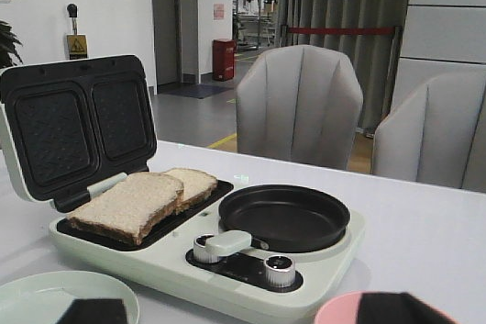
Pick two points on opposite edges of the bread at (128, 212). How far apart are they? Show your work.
Actual size ≈ 13.2 cm
Edges: (96, 233), (180, 180)
Size in pixels = √((180 - 96)² + (233 - 180)²) = 99 px
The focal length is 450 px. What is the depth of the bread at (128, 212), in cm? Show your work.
Depth = focal length × actual size / size in pixels = 450 × 13.2 / 99 = 60.0 cm
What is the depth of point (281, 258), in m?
0.46
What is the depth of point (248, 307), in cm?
43.8
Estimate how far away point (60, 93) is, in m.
0.58
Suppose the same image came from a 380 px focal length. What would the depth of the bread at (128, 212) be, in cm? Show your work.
Depth = focal length × actual size / size in pixels = 380 × 13.2 / 99 = 50.7 cm
